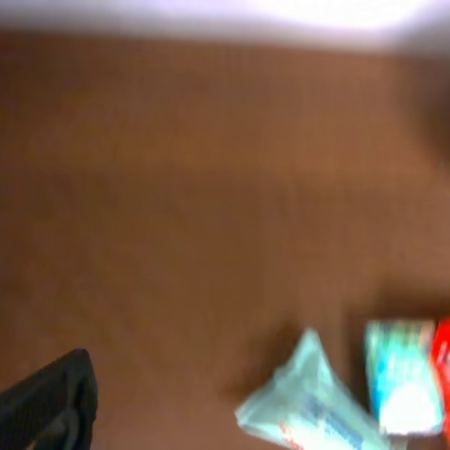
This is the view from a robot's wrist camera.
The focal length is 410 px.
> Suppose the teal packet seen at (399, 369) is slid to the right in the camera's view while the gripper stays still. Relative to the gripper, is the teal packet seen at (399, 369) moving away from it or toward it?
Away from it.
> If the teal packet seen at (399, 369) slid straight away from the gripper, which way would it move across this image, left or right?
Right.
